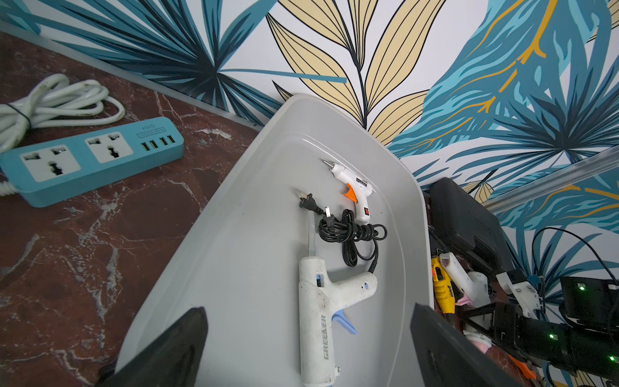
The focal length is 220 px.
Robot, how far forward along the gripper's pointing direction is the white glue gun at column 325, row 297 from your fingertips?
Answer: 13.7 cm
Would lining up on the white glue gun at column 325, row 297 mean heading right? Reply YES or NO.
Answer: YES
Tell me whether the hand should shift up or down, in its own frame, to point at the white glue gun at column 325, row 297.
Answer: down
